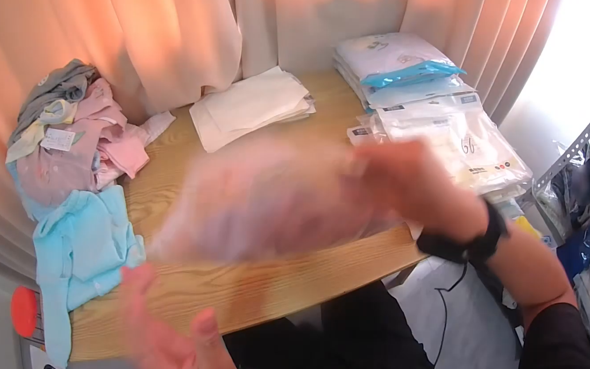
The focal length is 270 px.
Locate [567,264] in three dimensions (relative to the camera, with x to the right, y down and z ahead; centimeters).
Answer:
(87.1, 24.1, 50.9)

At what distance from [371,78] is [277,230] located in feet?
1.56

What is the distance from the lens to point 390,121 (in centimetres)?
55.0

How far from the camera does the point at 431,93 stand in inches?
22.57

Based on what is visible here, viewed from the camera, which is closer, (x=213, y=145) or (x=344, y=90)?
(x=213, y=145)

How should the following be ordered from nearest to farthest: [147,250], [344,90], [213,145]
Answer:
[147,250], [213,145], [344,90]

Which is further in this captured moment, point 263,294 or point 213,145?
point 213,145

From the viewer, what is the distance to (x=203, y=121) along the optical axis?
62.8 cm

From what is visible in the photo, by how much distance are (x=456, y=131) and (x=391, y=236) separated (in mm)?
307

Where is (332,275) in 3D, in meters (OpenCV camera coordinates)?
(0.061, 0.149, 0.430)

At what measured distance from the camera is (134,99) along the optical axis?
0.63 meters

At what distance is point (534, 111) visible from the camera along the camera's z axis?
1068mm

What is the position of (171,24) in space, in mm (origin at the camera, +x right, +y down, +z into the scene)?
(-262, -333, 451)

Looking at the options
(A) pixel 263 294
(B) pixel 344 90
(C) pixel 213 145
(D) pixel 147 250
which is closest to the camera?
(A) pixel 263 294

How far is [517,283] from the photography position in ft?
0.68

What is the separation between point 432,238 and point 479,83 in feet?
2.60

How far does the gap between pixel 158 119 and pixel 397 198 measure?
687 mm

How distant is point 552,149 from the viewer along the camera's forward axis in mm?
1170

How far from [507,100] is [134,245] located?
136.2 cm

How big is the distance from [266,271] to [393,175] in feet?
1.01

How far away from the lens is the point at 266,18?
56.9 centimetres

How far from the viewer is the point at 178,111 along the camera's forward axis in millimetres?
700
